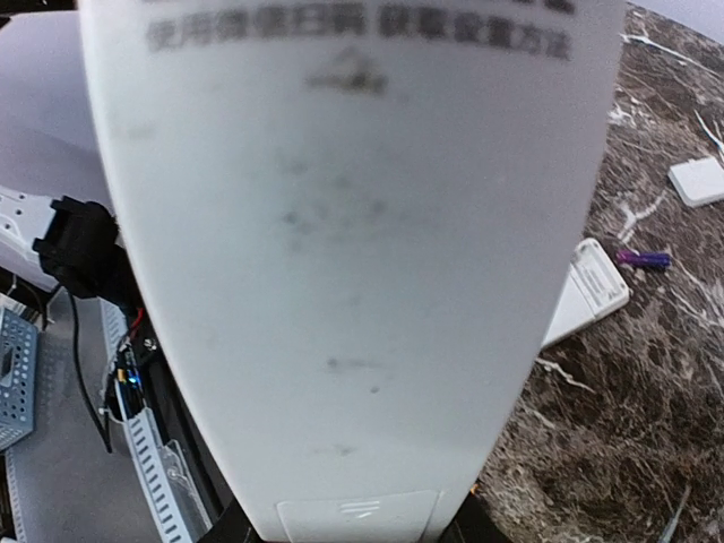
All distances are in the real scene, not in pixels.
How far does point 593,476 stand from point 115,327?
0.510 metres

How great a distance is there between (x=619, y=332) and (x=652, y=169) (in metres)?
0.152

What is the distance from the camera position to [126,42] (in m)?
0.023

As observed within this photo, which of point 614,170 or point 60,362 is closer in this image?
point 614,170

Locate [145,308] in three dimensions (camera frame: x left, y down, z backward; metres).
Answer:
(0.237, 0.041, -0.403)

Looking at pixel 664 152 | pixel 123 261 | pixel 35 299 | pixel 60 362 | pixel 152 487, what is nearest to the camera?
pixel 664 152

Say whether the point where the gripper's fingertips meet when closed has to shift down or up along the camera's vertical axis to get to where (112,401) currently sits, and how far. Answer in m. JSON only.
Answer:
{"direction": "down", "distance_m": 0.096}

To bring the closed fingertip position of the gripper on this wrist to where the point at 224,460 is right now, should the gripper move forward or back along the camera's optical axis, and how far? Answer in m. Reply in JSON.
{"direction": "back", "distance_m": 0.044}

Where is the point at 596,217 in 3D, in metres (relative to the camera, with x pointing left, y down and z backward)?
(-0.192, -0.043, -0.260)

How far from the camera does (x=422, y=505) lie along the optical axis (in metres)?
0.060

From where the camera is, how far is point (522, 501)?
0.070 m

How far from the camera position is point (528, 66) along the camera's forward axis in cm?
2.7

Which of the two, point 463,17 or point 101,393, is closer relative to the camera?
point 463,17

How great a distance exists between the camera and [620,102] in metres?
0.293

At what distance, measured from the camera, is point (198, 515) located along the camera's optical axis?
80mm

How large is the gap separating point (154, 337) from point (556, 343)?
374mm

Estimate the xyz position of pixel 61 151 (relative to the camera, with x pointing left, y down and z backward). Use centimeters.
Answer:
(42.1, -17.6, -43.6)

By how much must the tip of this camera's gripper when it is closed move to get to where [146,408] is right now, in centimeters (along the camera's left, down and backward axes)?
(21.2, 8.9, -25.2)

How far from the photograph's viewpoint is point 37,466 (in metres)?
0.382

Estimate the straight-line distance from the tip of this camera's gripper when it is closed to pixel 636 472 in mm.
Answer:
212

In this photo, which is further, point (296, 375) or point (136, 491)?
point (136, 491)

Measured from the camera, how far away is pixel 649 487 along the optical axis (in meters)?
0.168

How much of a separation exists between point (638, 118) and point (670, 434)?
0.279 meters

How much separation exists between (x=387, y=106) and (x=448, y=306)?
0.020 meters

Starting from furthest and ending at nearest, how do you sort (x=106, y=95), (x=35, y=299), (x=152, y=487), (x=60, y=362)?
1. (x=35, y=299)
2. (x=60, y=362)
3. (x=152, y=487)
4. (x=106, y=95)

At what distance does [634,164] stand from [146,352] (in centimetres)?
50.6

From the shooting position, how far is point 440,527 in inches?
2.71
